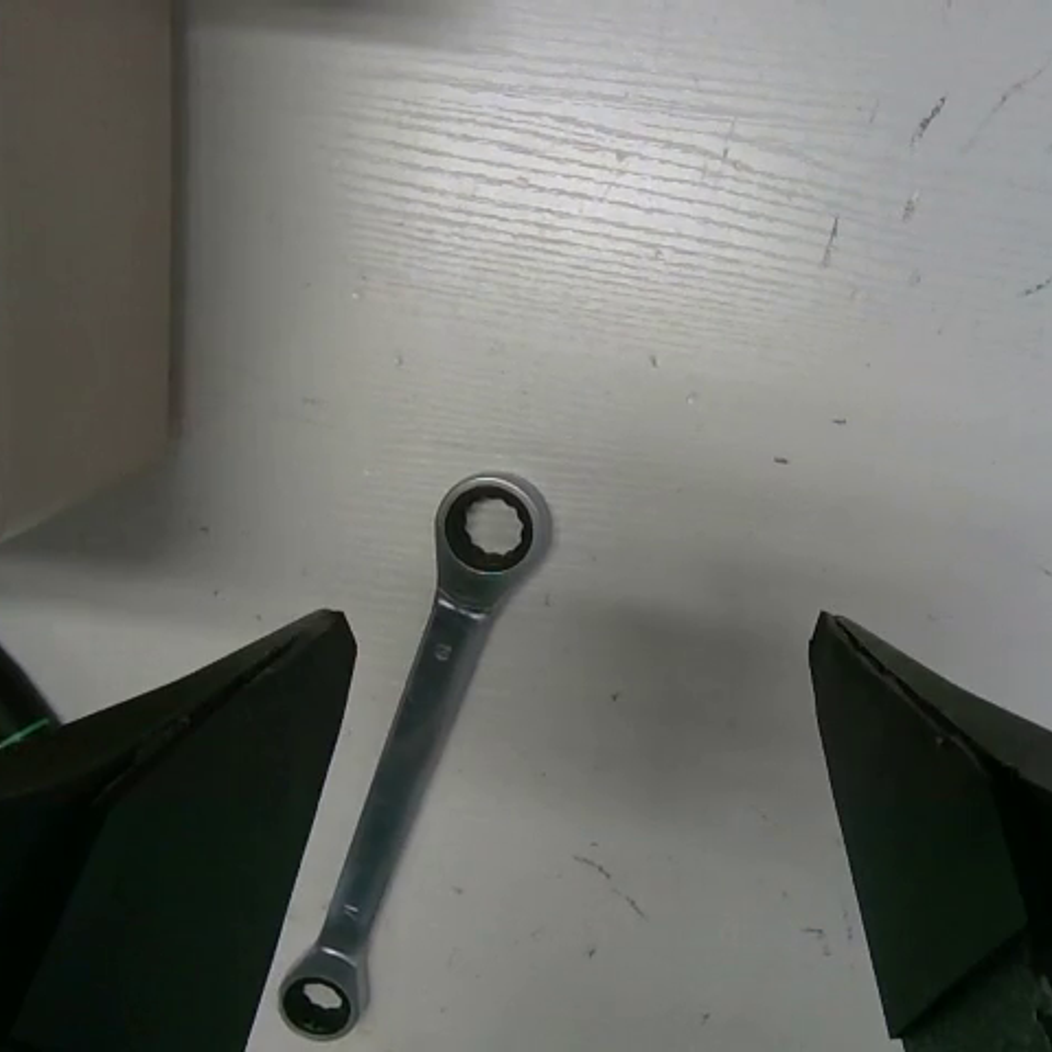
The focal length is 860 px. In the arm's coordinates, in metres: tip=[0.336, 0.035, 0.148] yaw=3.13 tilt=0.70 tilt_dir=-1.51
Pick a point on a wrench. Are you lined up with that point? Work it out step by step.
Wrench: pixel (325, 985)
Spot straight below the gripper: (624, 512)
Error right in the picture ≈ -0.116 m
Error up in the picture ≈ -0.189 m
Picture right, in the arm's axes = (cos(yaw), sin(yaw)) = (cos(3.13), sin(3.13)) = (-1.000, 0.012)
Picture up, in the arm's axes = (-sin(yaw), cos(yaw)) = (-0.012, -1.000)
Move = error right × picture right + error up × picture up = -0.116 × (-1.000, 0.012) + (-0.189) × (-0.012, -1.000) = (0.118, 0.188) m
Target = tip + move = (0.336, 0.035) + (0.118, 0.188) = (0.454, 0.223) m
Distance to move = √(0.118² + 0.188²) = 0.222 m
Lined up (within 0.02 m)? 0.222 ≥ 0.02, so no
